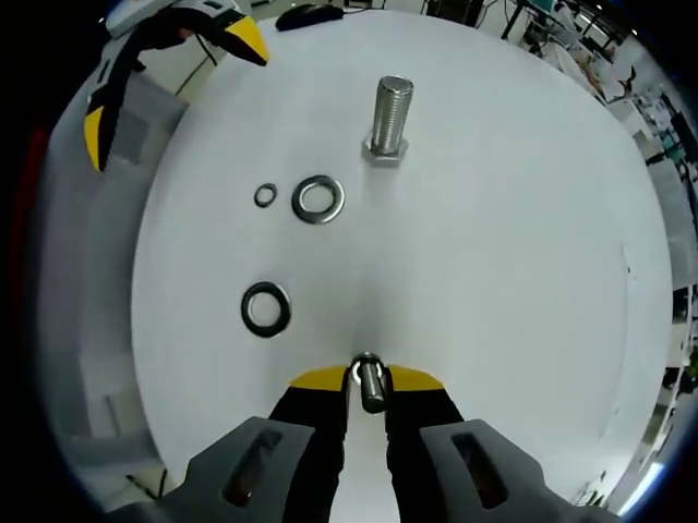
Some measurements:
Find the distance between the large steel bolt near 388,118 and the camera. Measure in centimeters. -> around 11.4 cm
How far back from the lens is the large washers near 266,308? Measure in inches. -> around 5.5 in
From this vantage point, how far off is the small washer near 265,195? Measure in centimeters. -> around 15.3 cm
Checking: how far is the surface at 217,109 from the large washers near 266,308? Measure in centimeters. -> around 21.9 cm
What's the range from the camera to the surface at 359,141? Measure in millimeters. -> around 160 mm
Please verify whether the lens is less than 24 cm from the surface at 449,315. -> yes
